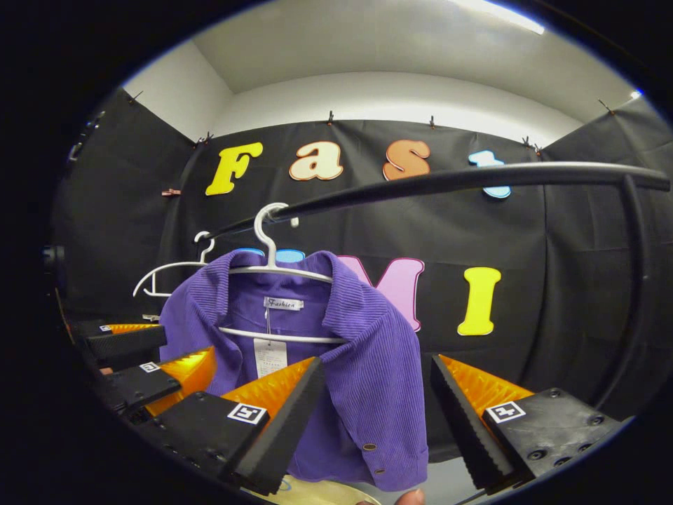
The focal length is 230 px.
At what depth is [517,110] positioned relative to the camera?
0.887 metres

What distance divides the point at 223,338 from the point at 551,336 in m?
1.108

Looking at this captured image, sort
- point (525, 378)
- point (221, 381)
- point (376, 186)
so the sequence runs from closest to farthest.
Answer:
point (376, 186)
point (221, 381)
point (525, 378)

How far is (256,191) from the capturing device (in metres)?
0.893

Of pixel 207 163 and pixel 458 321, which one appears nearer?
pixel 458 321

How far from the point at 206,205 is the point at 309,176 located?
524 millimetres

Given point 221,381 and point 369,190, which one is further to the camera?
point 221,381

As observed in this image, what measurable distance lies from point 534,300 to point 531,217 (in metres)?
0.420

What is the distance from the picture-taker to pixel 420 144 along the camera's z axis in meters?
0.823

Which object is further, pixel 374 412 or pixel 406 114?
pixel 406 114

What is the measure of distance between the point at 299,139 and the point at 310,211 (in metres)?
0.889

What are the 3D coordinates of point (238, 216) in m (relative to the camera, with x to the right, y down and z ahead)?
(-0.421, -0.172, 0.885)

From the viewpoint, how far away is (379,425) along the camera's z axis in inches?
8.89

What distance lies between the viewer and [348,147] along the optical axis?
871 mm

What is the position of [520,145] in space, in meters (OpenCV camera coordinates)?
(0.933, -0.673, 0.762)

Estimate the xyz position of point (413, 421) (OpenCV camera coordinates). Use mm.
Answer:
(97, 285, 228)

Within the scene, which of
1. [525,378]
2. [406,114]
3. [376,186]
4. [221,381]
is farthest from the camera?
[406,114]

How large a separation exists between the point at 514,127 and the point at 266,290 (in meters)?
1.558

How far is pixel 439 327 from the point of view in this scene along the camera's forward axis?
0.701 meters

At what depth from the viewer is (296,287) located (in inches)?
11.62

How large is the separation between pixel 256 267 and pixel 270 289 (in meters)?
0.042

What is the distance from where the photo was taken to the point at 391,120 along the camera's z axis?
88.4 cm

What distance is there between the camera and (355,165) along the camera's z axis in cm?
84.9
